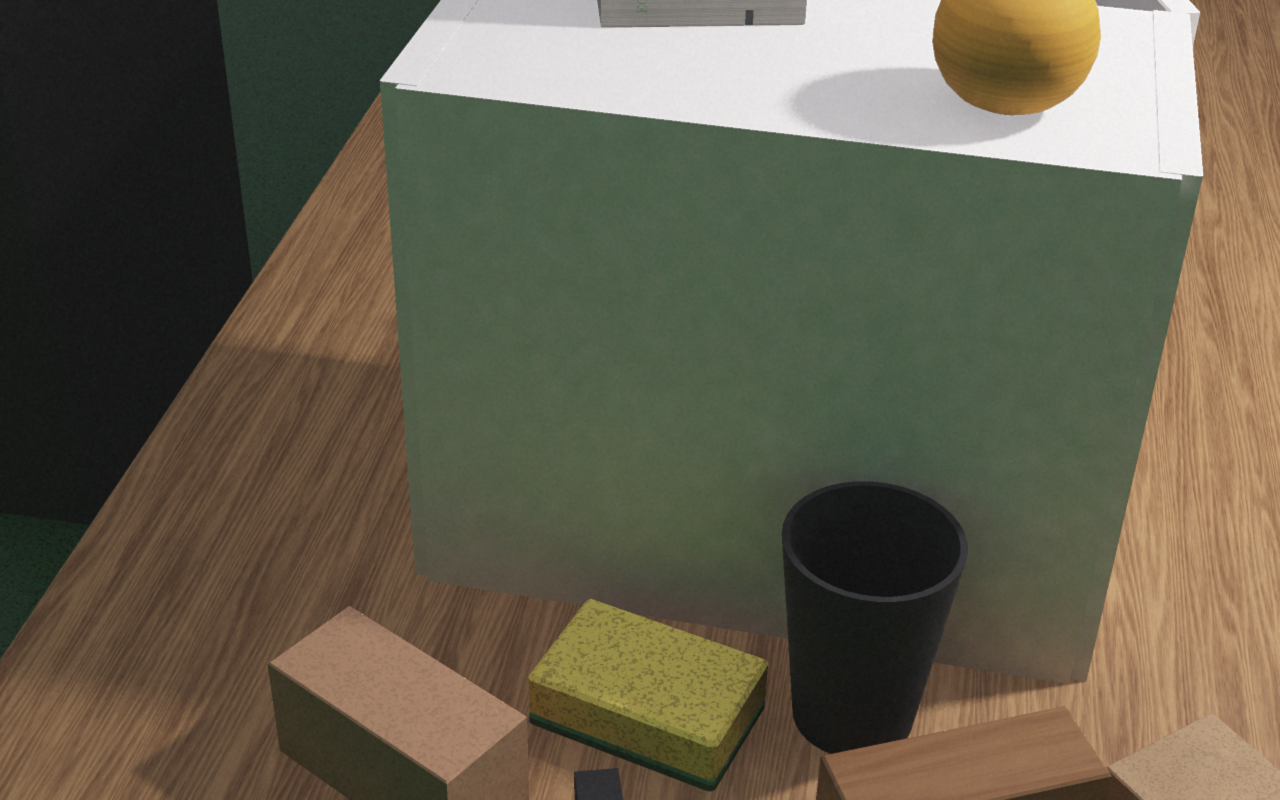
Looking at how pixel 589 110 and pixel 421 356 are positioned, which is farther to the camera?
pixel 421 356

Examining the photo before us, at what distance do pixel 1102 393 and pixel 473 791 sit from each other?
299mm

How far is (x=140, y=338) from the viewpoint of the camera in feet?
7.606

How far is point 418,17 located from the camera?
350.8 cm

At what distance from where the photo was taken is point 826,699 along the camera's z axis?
2.494 feet

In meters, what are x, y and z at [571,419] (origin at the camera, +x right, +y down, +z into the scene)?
(-0.030, 0.009, 0.793)

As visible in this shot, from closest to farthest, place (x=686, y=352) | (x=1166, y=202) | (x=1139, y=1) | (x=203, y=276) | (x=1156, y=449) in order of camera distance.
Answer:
(x=1166, y=202) → (x=686, y=352) → (x=1139, y=1) → (x=1156, y=449) → (x=203, y=276)

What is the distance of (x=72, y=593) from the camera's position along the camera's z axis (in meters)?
0.856

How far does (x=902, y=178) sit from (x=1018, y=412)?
11.7 centimetres

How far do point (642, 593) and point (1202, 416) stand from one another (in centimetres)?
35.2

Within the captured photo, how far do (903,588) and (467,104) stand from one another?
0.282 m

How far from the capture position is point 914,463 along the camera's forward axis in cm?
76.7

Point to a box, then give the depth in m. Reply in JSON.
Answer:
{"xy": [393, 719], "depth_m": 0.721}

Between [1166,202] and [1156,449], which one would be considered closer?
[1166,202]

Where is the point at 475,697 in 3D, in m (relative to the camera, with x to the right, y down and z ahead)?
(-0.067, 0.121, 0.732)

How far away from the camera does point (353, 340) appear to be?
103.5 cm

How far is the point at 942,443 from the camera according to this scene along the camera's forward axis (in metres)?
0.758

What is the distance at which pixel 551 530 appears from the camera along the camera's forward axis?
2.732 feet
